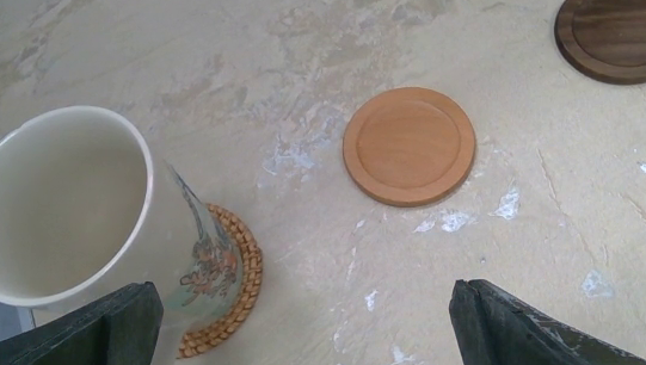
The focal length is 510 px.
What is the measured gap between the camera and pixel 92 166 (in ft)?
0.849

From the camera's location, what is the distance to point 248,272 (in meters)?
0.337

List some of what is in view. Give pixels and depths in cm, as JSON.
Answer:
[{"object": "woven coaster", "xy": [252, 267], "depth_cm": 33.9}, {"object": "cream printed cup", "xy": [55, 204], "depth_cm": 26.4}]

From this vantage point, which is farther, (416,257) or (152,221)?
(416,257)

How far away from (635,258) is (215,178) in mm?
282

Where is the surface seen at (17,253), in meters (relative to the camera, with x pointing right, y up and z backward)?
(-0.145, -0.034, -0.243)

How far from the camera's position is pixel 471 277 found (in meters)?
0.312

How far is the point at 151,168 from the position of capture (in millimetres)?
216

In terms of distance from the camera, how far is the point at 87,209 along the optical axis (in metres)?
0.278

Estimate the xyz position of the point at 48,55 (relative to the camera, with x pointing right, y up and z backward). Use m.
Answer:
(-0.248, 0.114, -0.472)

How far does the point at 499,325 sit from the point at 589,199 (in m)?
0.241

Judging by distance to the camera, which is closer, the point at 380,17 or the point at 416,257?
the point at 416,257

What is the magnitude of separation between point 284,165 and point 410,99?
10.1 centimetres

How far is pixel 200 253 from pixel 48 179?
82mm

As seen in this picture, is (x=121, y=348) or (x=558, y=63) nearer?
(x=121, y=348)

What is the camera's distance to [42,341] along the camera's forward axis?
0.317 ft

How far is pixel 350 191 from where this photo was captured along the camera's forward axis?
13.91 inches

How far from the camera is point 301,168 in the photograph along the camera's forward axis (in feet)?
1.209
